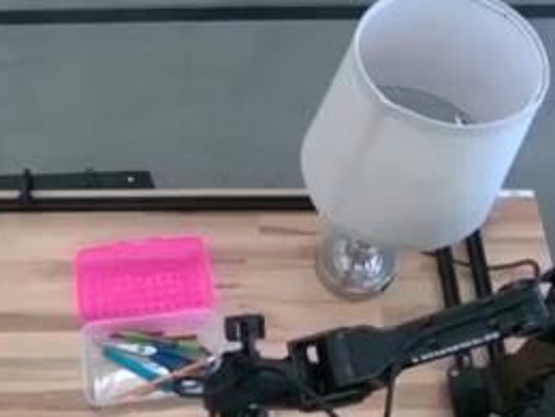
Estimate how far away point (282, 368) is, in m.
0.73
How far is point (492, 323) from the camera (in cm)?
66.6
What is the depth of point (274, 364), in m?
0.73
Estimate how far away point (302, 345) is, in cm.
76.7
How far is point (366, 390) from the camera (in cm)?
71.9
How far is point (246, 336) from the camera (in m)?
0.86
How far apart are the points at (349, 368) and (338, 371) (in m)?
0.01
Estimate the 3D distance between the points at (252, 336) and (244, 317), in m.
0.03
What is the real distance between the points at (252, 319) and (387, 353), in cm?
20.7
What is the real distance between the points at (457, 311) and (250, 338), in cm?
26.5
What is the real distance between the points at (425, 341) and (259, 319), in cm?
23.7
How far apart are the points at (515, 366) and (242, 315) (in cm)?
35.1
